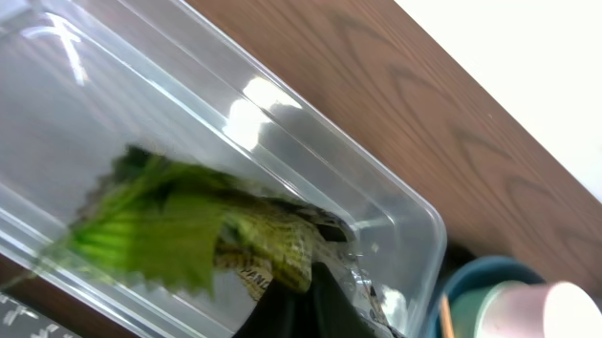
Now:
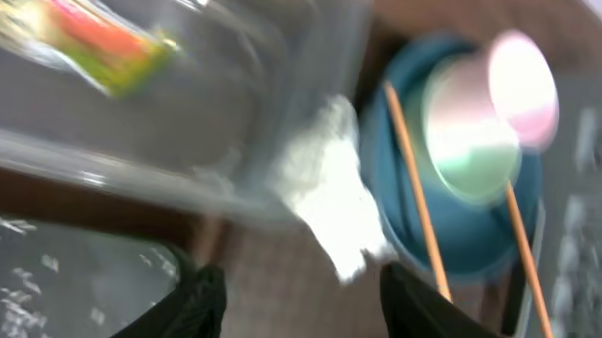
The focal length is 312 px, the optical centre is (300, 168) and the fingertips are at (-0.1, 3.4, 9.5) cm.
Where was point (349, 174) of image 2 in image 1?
out of view
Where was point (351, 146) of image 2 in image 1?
out of view
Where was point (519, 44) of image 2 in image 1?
[572, 288]
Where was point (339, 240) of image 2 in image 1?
out of view
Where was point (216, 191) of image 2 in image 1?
out of view
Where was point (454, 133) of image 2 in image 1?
out of view
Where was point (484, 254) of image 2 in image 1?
out of view
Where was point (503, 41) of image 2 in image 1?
[558, 283]
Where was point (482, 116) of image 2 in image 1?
out of view
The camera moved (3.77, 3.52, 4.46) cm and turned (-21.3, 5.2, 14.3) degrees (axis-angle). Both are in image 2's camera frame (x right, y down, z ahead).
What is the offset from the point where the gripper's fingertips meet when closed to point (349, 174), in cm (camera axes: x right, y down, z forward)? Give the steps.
Match in image 1: out of view, so can't triangulate
Estimated depth ~ 23.0 cm
Right of the camera = (x - centre x) * depth / focal length = (349 - 300) * 23.0 / 312 = 3.6 cm
Down from the camera = (y - centre y) * depth / focal length = (174 - 168) * 23.0 / 312 = 0.4 cm
Offset = (right, down, depth) - fingertips = (3.6, 0.4, 23.0) - (-0.1, 3.4, 9.5) = (3.7, -3.0, 13.5) cm
Between the fingers? no
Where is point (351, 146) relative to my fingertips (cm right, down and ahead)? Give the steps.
Match in image 1: out of view, so can't triangulate
Estimated depth ~ 23.4 cm
Right of the camera = (x - centre x) * depth / focal length = (351 - 300) * 23.4 / 312 = 3.8 cm
Down from the camera = (y - centre y) * depth / focal length = (146 - 168) * 23.4 / 312 = -1.6 cm
Offset = (right, down, depth) - fingertips = (3.8, -1.6, 23.4) - (-0.1, 3.4, 9.5) = (3.9, -5.0, 13.9) cm
Between the fingers? no
